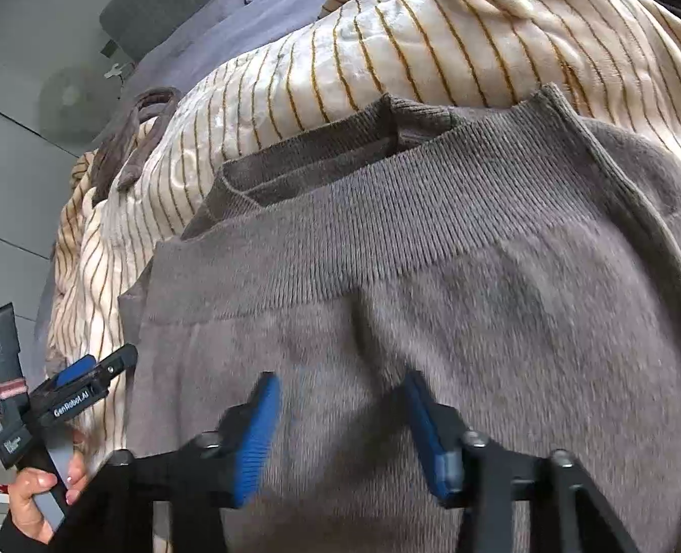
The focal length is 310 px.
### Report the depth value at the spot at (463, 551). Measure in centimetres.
4.2 cm.

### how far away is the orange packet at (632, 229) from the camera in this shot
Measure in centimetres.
There isn't an orange packet in this view.

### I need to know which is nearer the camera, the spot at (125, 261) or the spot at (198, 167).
It looks like the spot at (198, 167) is nearer.

